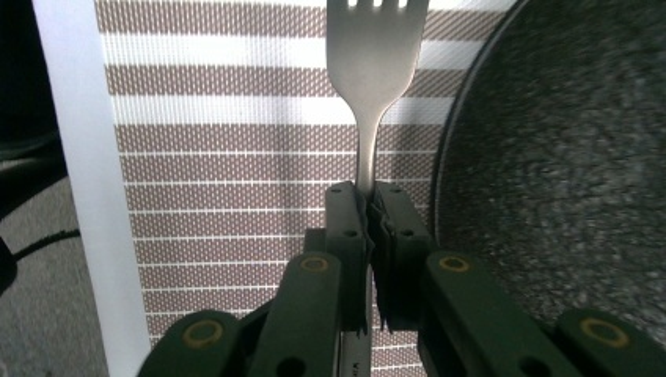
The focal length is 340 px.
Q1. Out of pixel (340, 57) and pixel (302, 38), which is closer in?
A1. pixel (340, 57)

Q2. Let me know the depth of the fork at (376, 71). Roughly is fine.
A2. 9 centimetres

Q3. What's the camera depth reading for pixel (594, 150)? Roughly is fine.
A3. 15 centimetres

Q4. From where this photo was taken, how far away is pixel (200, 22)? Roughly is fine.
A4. 13 centimetres

